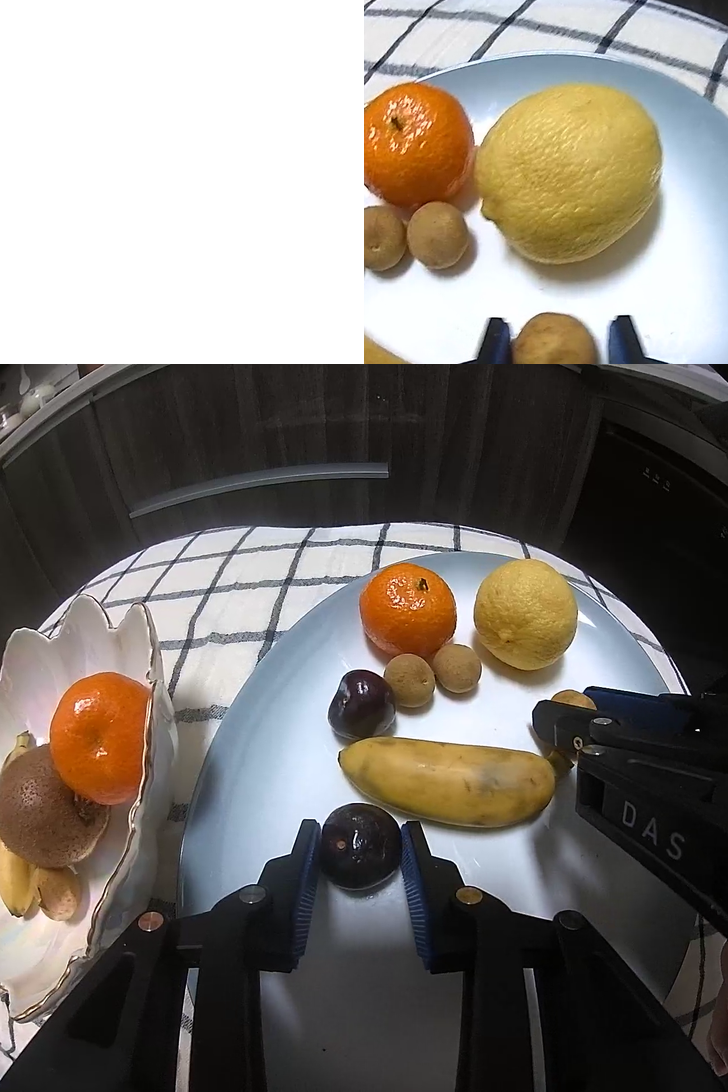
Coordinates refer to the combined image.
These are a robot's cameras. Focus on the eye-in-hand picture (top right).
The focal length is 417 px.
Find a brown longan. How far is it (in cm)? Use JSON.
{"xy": [553, 358], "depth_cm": 11.0}
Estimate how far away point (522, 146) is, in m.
0.112
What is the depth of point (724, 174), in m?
0.146
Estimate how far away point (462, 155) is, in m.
0.146
